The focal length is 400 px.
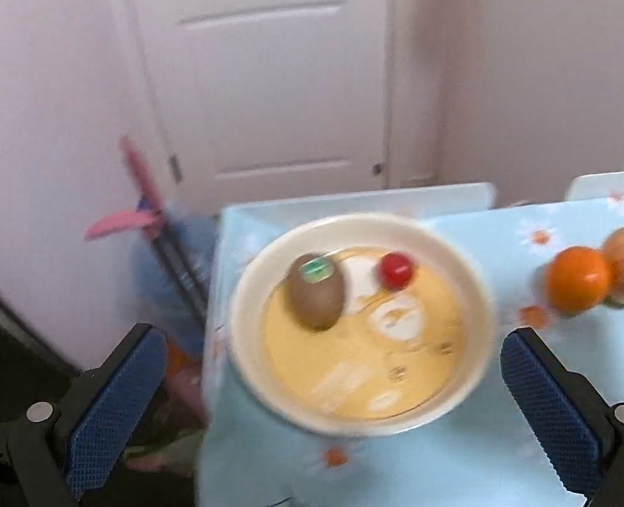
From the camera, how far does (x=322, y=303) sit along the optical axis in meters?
0.294

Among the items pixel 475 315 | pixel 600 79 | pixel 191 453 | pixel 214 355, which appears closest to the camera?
pixel 214 355

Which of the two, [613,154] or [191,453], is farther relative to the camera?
[191,453]

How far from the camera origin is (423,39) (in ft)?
3.388

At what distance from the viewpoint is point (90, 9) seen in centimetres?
77.5

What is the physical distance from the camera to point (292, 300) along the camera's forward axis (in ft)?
1.002

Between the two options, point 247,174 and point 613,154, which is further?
point 247,174

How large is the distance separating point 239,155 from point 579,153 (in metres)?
1.061

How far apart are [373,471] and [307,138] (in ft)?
3.872

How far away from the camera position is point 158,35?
973 millimetres

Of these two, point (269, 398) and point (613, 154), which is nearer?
point (269, 398)

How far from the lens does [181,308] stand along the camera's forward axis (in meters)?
0.925

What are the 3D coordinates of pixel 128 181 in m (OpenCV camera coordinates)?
(-0.549, -0.203, 1.079)

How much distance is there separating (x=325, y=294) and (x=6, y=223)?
61.2 cm

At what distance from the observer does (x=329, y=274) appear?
0.305m

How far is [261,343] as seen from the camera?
12.00 inches

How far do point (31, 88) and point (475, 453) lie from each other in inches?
35.14

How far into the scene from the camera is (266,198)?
148.2cm

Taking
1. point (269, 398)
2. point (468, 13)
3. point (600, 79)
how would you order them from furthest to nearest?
point (468, 13) > point (600, 79) > point (269, 398)

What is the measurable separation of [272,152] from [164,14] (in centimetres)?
59.4

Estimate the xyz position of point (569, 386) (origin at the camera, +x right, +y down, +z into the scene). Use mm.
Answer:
(58, 32, 74)

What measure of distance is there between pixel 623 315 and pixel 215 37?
1.145m

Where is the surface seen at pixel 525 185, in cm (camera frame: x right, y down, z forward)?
(47.6, -14.4, 78.7)
